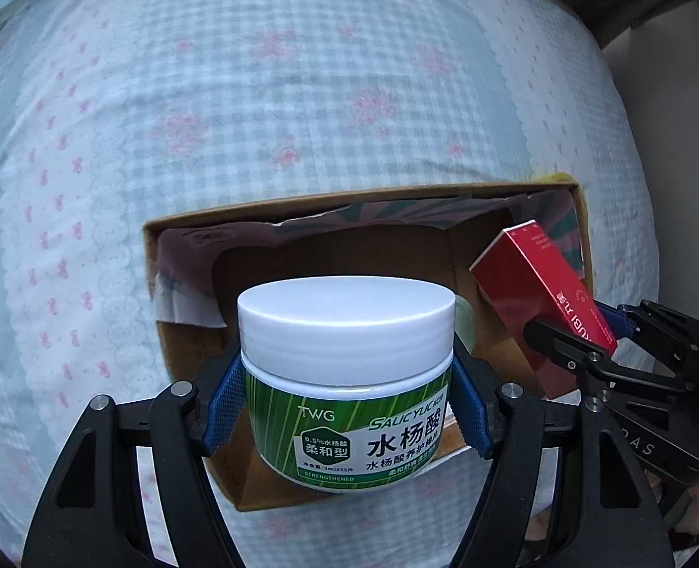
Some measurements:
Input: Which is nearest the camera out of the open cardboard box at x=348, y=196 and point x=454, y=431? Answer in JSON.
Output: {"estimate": "open cardboard box at x=348, y=196"}
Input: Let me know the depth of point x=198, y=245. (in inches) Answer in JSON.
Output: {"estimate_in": 6.6}
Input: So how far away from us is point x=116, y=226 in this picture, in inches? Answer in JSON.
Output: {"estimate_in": 7.6}
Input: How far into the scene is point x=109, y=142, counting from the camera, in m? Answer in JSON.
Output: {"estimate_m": 0.183}
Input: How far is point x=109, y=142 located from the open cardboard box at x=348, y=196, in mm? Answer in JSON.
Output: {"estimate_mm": 227}
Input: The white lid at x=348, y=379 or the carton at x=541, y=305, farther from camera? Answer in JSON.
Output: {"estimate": "carton"}
